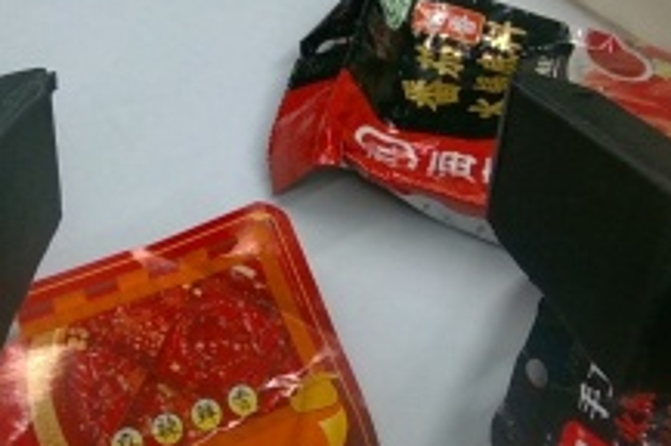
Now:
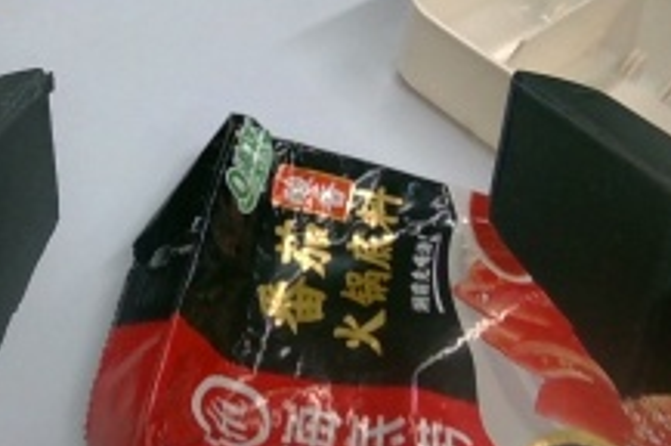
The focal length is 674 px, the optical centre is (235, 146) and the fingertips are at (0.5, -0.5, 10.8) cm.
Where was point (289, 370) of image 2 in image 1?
[431, 128]
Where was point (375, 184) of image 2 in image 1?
[502, 19]
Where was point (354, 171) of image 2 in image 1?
[484, 8]
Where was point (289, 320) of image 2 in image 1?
[428, 103]
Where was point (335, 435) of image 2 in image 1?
[470, 169]
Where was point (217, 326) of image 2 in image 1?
[373, 93]
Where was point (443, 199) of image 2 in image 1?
[562, 32]
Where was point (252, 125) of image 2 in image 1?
out of view
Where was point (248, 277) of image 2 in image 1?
[395, 72]
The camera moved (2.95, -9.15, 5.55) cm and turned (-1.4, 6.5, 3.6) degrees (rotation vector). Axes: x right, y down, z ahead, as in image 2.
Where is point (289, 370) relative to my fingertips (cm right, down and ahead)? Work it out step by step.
In image 1: (431, 128)
Lens distortion: small
Without the rotation = (431, 128) rotated by (1.4, -6.5, -3.6) degrees = (349, 103)
Shift in y = 103 - 370 = -267 px
Pixels from centre = 103 - 146 = -43 px
Depth = (focal length * move down - pixels from centre * move ahead) / shift = (674 * (-9.15) - (-43) * 5.55) / (-267) = (-6167.1 - (-238.65)) / (-267) = -5928.45 / (-267) = 22.2 cm
Right of the camera = (x - centre x) * depth / focal length = (289 - 235) * 22.2 / 674 = 1.8 cm
Down from the camera = (y - centre y) * depth / focal length = (370 - 146) * 22.2 / 674 = 7.4 cm
From the fingertips = (right, down, depth) - fingertips = (1.8, 7.4, 22.2) - (0.5, -0.5, 10.8) = (1.3, 7.9, 11.4) cm
Is that point where the fingertips would close? no
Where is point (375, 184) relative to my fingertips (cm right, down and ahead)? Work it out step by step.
In image 1: (502, 19)
Lens distortion: small
Without the rotation = (502, 19) rotated by (1.4, -6.5, -3.6) degrees = (410, -7)
Shift in y = -7 - 184 = -191 px
Pixels from centre = -7 - 146 = -153 px
Depth = (focal length * move down - pixels from centre * move ahead) / shift = (674 * (-9.15) - (-153) * 5.55) / (-191) = (-6167.1 - (-849.15)) / (-191) = -5317.95 / (-191) = 27.8 cm
Right of the camera = (x - centre x) * depth / focal length = (375 - 235) * 27.8 / 674 = 5.8 cm
Down from the camera = (y - centre y) * depth / focal length = (184 - 146) * 27.8 / 674 = 1.6 cm
From the fingertips = (right, down, depth) - fingertips = (5.8, 1.6, 27.8) - (0.5, -0.5, 10.8) = (5.3, 2.1, 17.0) cm
Is that point where the fingertips would close? no
